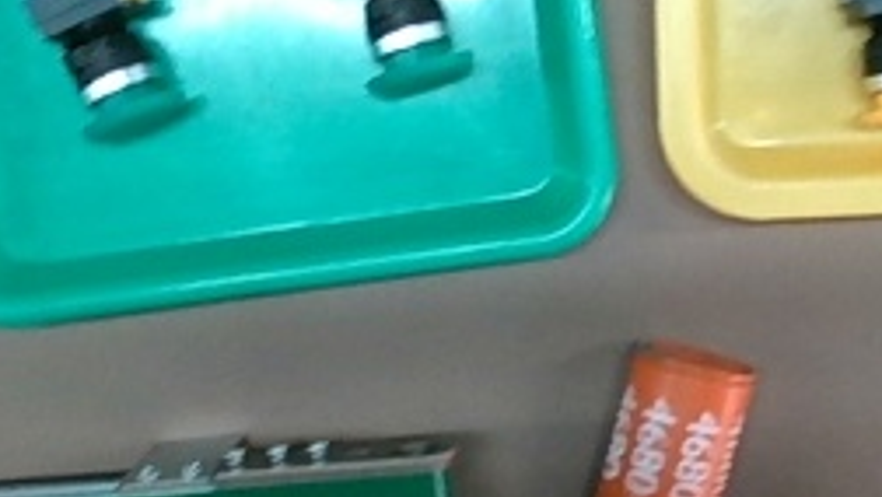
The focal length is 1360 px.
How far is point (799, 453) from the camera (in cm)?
53.4
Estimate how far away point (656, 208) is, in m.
0.513
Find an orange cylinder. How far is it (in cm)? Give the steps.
Pixel: (687, 400)
Edges: (611, 445), (726, 476)
Apparent size = sqrt((726 - 611)**2 + (476 - 445)**2) = 119 px
Real size ~ 4.4 cm
Distance from the camera = focal length * real size / apparent size = 1360 * 4.4 / 119 = 50.3 cm
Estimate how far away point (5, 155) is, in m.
0.508
